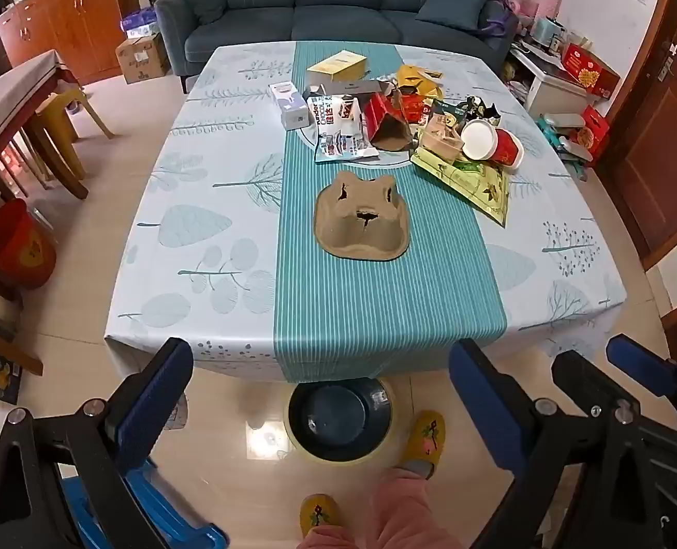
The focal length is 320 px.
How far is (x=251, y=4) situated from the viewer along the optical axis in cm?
143.4

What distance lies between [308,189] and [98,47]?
8.644 feet

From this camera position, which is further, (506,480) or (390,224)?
(506,480)

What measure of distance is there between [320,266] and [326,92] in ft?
0.810

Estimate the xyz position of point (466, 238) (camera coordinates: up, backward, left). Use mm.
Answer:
(39, -341, -145)

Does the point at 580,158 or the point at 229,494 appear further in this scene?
the point at 580,158

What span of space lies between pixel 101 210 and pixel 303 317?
4.410 ft

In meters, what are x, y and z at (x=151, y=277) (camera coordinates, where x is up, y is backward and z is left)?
(-0.006, -0.289, 0.191)

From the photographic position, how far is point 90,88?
1.629 meters

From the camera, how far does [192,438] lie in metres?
0.780

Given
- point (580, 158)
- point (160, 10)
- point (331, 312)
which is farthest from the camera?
point (580, 158)

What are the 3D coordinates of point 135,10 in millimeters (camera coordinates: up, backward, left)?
(1974, -1407, 1540)

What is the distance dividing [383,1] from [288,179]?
82.51 inches

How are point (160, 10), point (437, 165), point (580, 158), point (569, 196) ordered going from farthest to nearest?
1. point (580, 158)
2. point (160, 10)
3. point (569, 196)
4. point (437, 165)

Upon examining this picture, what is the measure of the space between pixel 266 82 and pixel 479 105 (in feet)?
1.178

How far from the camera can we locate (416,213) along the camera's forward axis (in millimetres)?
352

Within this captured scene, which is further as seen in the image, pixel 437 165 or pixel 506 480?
pixel 506 480

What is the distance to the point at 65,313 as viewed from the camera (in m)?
0.886

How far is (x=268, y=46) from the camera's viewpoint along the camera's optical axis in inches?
21.95

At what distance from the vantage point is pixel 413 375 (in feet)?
3.023

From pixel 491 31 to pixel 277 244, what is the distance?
197.3 centimetres

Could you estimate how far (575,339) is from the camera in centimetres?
40.9

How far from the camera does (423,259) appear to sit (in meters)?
0.324
